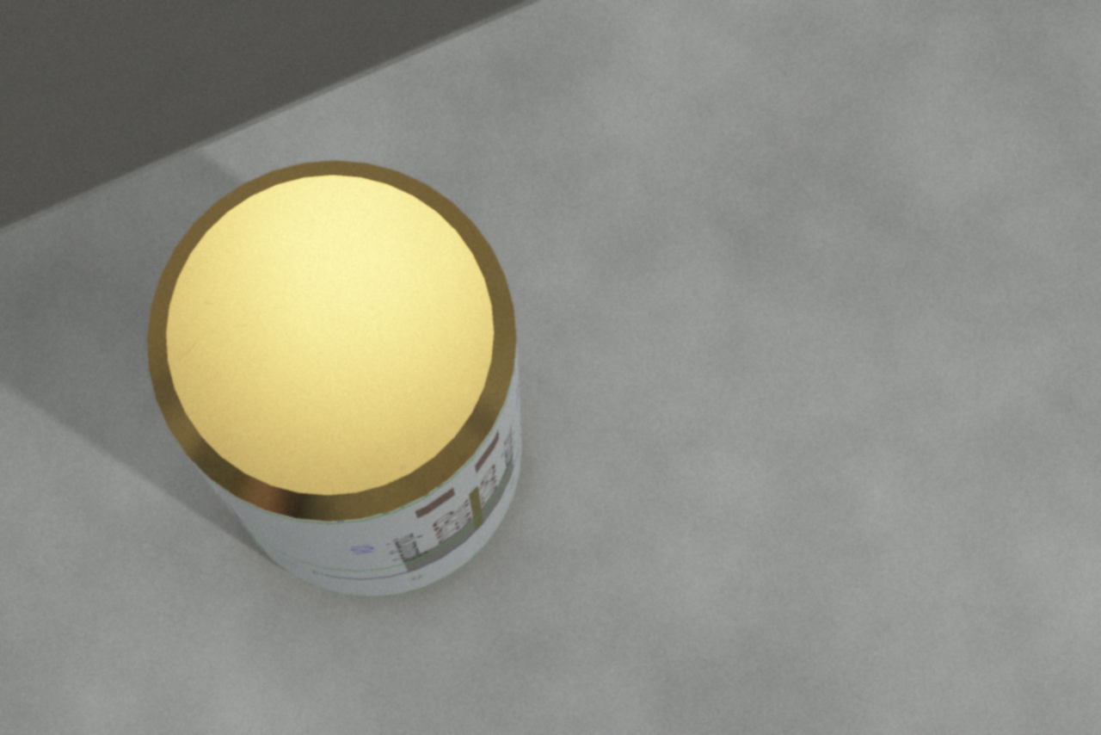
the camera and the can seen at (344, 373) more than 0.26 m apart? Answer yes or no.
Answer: yes
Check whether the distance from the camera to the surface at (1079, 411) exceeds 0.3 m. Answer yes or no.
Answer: yes
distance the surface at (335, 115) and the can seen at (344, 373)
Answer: about 0.150 m
